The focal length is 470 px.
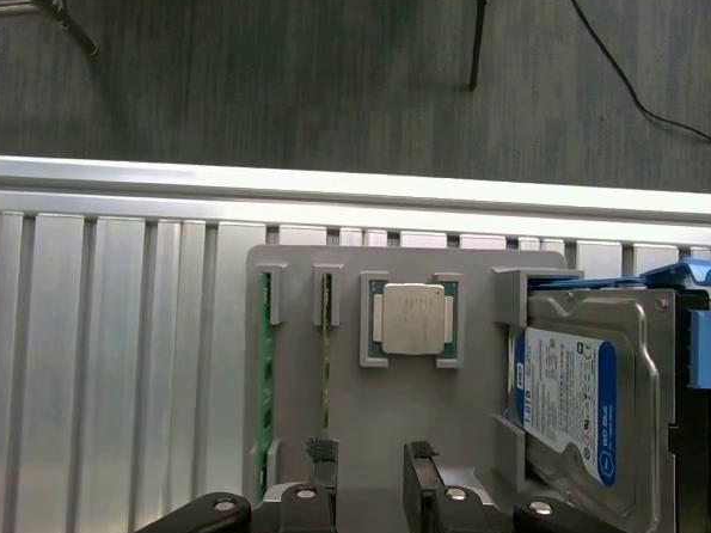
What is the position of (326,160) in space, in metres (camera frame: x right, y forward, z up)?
(-0.070, 1.153, 0.257)

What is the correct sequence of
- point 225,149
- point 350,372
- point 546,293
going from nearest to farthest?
point 546,293 < point 350,372 < point 225,149

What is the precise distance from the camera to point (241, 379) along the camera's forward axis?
0.300m

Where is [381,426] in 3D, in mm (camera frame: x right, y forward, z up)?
(17, 296, -101)

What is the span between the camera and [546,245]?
0.318 m

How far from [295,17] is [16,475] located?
1162mm

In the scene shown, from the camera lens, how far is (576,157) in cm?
119.8

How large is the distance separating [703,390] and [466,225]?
178mm

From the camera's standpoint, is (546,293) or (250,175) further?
(250,175)

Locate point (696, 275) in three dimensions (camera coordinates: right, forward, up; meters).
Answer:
(0.113, 0.156, -0.003)

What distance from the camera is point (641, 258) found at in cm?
32.1

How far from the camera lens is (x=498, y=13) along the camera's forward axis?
1.213 meters

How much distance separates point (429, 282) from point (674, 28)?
137.8 cm

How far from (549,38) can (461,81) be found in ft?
0.853

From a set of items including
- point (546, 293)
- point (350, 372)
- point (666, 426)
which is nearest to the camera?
point (666, 426)

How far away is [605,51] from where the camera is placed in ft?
4.022

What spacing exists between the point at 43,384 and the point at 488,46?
1232mm

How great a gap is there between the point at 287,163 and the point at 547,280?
0.953 m

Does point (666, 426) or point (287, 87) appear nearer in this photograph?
point (666, 426)

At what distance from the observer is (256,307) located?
30.0 cm

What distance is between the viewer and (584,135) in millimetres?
1204

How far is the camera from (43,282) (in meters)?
0.300

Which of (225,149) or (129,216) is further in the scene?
(225,149)
